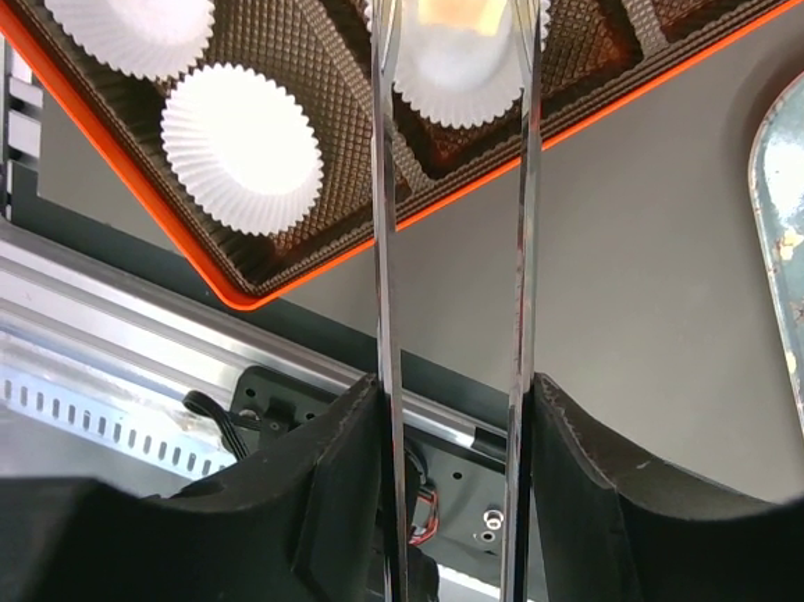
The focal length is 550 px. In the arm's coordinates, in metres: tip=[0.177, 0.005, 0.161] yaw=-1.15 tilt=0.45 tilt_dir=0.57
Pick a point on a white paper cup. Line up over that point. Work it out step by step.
White paper cup: pixel (459, 78)
Where the gripper would land: (479, 233)
Error right in the image ≈ -0.008 m
Error up in the image ≈ 0.076 m
Image right, in the arm's axes = (cos(yaw), sin(yaw)) = (cos(-1.15), sin(-1.15)) = (0.408, -0.913)
Image up, in the arm's axes = (-sin(yaw), cos(yaw)) = (0.913, 0.408)
Move = error right × image right + error up × image up = -0.008 × (0.408, -0.913) + 0.076 × (0.913, 0.408) = (0.066, 0.038) m
New position = tip + move = (0.177, 0.005) + (0.066, 0.038) = (0.243, 0.043) m
Length of the move = √(0.066² + 0.038²) = 0.076 m
Lined up already (within 0.02 m)? 0.076 ≥ 0.02, so no
